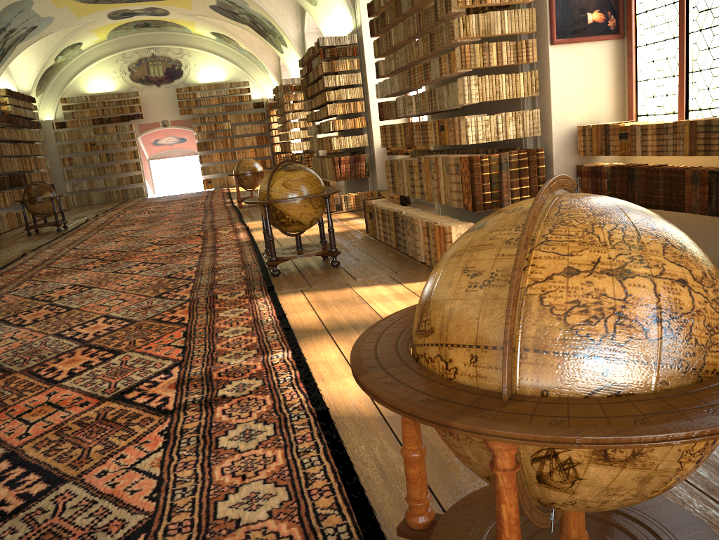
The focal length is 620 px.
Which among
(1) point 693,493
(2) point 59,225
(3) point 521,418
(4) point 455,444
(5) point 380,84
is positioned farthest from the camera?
(2) point 59,225

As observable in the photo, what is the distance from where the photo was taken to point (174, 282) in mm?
8275

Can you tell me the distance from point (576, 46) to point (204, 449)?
18.5ft

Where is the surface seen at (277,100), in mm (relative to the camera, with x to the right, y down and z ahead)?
(-3061, -6784, 23293)

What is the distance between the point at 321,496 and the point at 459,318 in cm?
162

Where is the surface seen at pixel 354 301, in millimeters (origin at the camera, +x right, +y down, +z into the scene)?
(-46, 198, 6329)

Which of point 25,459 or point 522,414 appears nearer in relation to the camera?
point 522,414

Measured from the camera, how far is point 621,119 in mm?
6905

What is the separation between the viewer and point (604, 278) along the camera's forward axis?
144 centimetres

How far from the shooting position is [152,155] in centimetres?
3238

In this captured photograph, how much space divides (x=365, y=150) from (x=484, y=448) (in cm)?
1361

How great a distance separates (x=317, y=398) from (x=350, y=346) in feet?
3.47

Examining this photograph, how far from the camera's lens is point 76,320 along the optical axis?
22.3 feet

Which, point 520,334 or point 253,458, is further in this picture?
point 253,458

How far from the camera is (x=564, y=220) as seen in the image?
1575 millimetres

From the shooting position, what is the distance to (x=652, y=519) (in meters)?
2.12

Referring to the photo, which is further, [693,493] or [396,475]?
[396,475]

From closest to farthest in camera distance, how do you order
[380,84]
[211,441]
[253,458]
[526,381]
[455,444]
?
[526,381] < [455,444] < [253,458] < [211,441] < [380,84]

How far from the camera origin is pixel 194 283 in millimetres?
8067

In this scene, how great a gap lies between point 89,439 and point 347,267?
4.68 meters

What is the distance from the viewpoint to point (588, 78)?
6721 millimetres

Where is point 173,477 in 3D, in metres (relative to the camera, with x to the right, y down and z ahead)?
(-0.96, 1.00, 3.19)

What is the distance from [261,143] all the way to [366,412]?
27854mm
